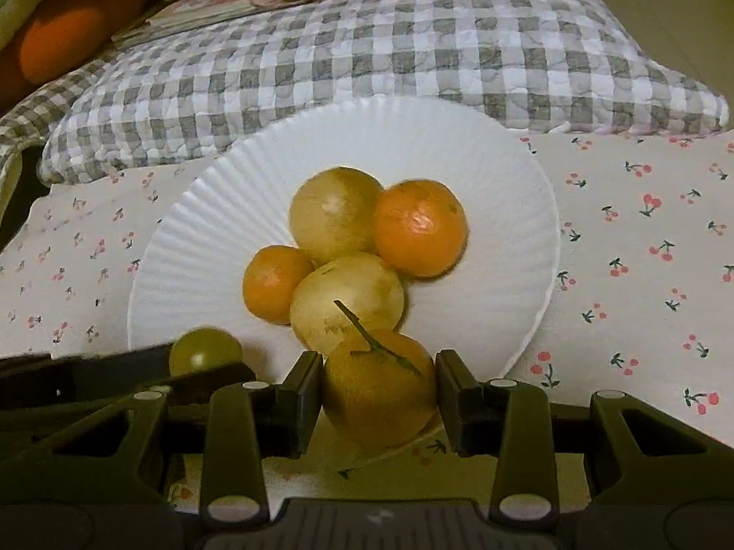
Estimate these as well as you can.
Q: Toward the orange fruit at (421, 222), does the white ribbed plate at (487, 309) need to move up or down in the image?
Options: down | up
A: up
Q: Left or right: in which direction does the white ribbed plate at (487, 309) need to move to be horizontally centred, with the camera kept still?
Options: left | right
A: left
Q: Is the orange fruit at (421, 222) over 20 mm across?
Options: No | Yes
A: Yes
